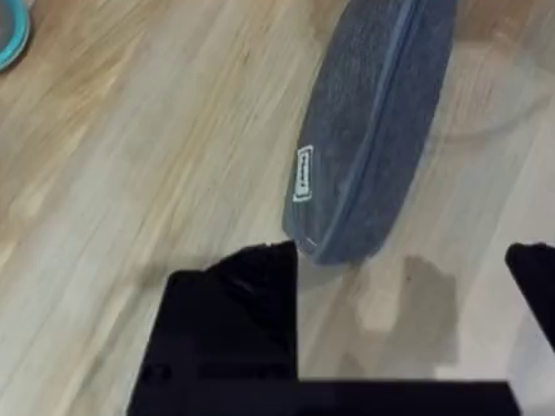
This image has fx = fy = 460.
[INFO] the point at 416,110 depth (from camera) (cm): 32.3
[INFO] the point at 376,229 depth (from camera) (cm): 31.9
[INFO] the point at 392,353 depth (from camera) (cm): 33.8
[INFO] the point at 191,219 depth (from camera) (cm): 35.6
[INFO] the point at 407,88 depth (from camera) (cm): 30.6
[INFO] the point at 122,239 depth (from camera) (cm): 35.3
